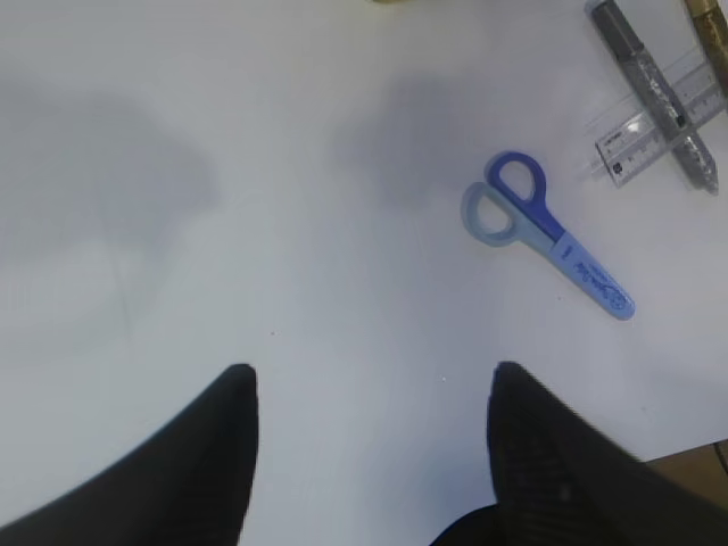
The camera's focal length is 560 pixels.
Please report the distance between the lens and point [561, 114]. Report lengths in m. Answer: 0.305 m
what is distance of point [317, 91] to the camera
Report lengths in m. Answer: 0.265 m
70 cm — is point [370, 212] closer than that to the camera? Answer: Yes
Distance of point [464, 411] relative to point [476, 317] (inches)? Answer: 2.0 in
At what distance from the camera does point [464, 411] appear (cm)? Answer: 30.0 cm
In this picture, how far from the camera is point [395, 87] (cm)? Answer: 27.6 cm
